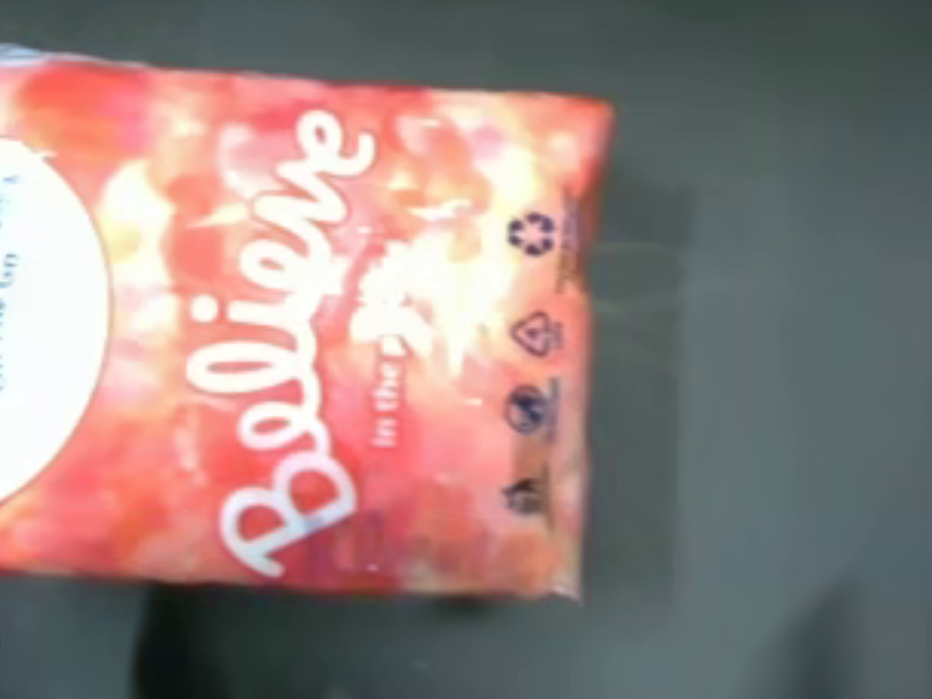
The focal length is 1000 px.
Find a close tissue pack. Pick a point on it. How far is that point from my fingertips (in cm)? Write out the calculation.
Where the fingertips would meet: at (472, 630), depth ≈ 9.5 cm
Close tissue pack: at (225, 335), depth ≈ 9.4 cm
Forward = object depth − fingertip depth = 9.4 − 9.5 = -0.1 cm
Right of the fingertips ≈ -2.3 cm
Down from the fingertips ≈ -2.8 cm
Total distance = √(forward² + right² + down²) = √((-0.1)² + (-2.3)² + (-2.8)²) = 3.6 cm
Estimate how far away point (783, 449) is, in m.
0.13
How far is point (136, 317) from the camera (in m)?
0.09
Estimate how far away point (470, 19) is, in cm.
13.2
